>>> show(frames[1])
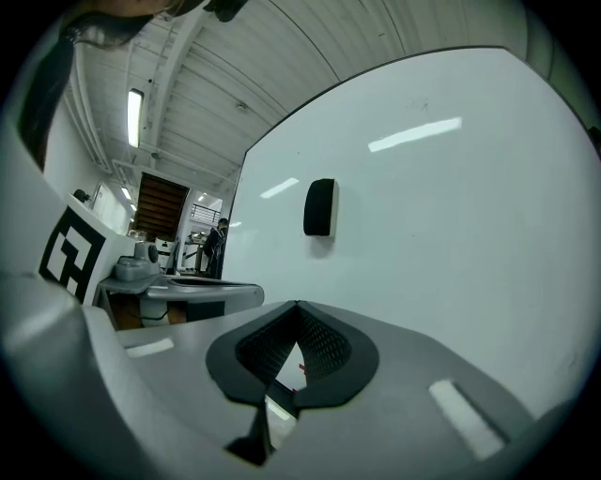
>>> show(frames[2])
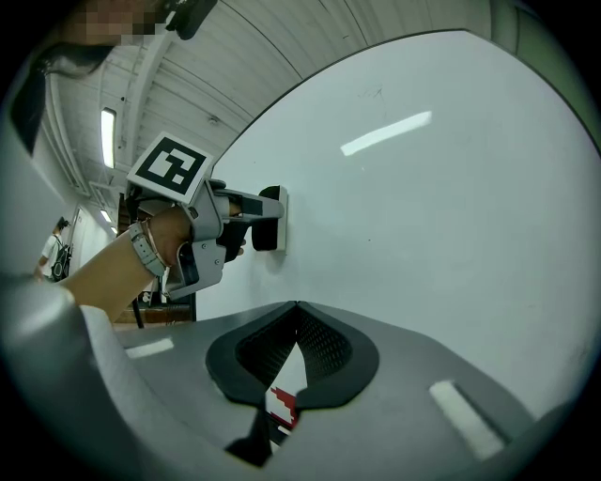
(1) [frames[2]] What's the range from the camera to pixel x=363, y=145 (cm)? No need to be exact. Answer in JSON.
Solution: {"answer_cm": 17}
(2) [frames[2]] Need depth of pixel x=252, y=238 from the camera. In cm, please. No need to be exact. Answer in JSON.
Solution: {"answer_cm": 23}
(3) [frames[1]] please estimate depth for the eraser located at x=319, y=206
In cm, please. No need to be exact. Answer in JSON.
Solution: {"answer_cm": 24}
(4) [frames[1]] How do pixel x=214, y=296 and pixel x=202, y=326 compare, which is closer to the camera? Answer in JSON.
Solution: {"answer": "pixel x=202, y=326"}
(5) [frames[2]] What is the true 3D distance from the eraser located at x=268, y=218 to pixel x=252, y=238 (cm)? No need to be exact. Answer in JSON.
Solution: {"answer_cm": 6}
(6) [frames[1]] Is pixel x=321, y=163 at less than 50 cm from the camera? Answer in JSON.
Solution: {"answer": true}
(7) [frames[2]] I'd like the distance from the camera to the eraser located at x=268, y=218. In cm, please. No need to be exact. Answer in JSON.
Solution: {"answer_cm": 19}
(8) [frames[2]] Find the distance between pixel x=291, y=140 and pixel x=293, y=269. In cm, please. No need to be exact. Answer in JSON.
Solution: {"answer_cm": 26}
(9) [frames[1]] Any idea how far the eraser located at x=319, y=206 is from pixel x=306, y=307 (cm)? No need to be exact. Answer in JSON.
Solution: {"answer_cm": 18}
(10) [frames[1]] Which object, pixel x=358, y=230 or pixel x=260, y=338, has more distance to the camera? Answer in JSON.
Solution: {"answer": "pixel x=358, y=230"}
